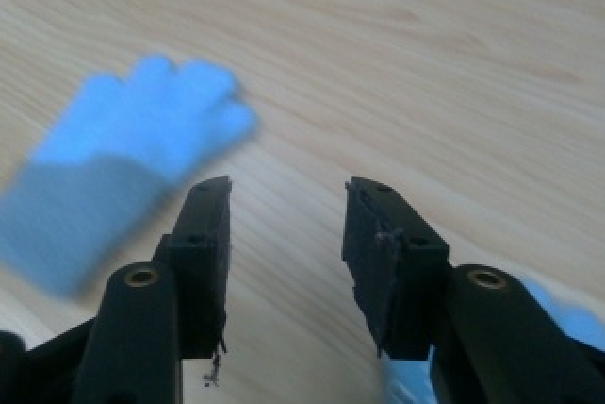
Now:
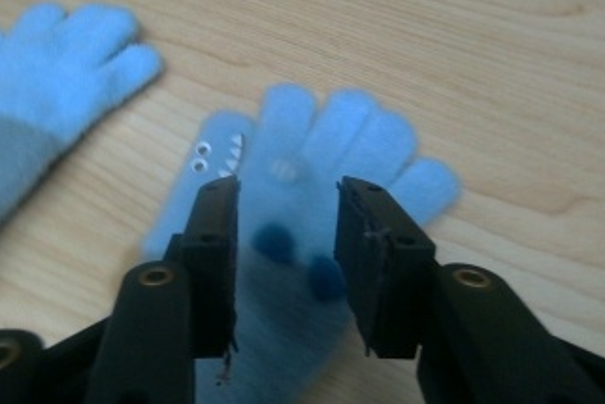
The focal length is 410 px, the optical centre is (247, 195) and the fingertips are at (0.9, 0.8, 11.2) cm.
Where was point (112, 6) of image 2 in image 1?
[215, 63]
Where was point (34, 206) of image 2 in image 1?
[143, 238]
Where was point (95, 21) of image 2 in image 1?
[200, 76]
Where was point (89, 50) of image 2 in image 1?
[194, 102]
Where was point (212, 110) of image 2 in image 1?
[297, 167]
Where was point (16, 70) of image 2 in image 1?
[130, 115]
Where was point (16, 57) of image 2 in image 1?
[131, 103]
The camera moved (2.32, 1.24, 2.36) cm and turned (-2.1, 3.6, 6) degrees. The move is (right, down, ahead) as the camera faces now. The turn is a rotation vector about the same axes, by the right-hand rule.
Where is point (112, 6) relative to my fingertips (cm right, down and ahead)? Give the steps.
Same point in image 1: (215, 63)
Lens distortion: small
Corrected for the turn = (215, 63) rotated by (2.1, -3.6, -6) degrees = (174, 51)
Shift in x = 174 − 112 = 62 px
Pixels from centre = 174 − 247 = -73 px
Depth = (focal length × move right − pixels from centre × move ahead) ÷ shift = (410 × 2.32 − (-73) × 2.36) ÷ 62 = (951.2 − (-172.28)) ÷ 62 = 1123.48 ÷ 62 = 18.1 cm
Right of the camera = (x − centre x) × depth ÷ focal length = (112 − 247) × 18.1 ÷ 410 = -6.0 cm
Down from the camera = (y − centre y) × depth ÷ focal length = (6 − 195) × 18.1 ÷ 410 = -8.3 cm
From the fingertips = (right, down, depth) − fingertips = (-6.0, -8.3, 18.1) − (0.9, 0.8, 11.2) = (-6.9, -9.1, 6.9) cm
Between the fingers? no
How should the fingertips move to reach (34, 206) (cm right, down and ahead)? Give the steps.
Same point in image 1: (143, 238)
Lens distortion: small
Corrected for the turn = (143, 238) rotated by (2.1, -3.6, -6) degrees = (120, 236)
Shift in x = 120 − 34 = 86 px
Pixels from centre = 120 − 247 = -127 px
Depth = (focal length × move right − pixels from centre × move ahead) ÷ shift = (410 × 2.32 − (-127) × 2.36) ÷ 86 = (951.2 − (-299.72)) ÷ 86 = 1250.92 ÷ 86 = 14.5 cm
Right of the camera = (x − centre x) × depth ÷ focal length = (34 − 247) × 14.5 ÷ 410 = -7.5 cm
Down from the camera = (y − centre y) × depth ÷ focal length = (206 − 195) × 14.5 ÷ 410 = 0.4 cm
From the fingertips = (right, down, depth) − fingertips = (-7.5, 0.4, 14.5) − (0.9, 0.8, 11.2) = (-8.4, -0.4, 3.3) cm
Between the fingers? no
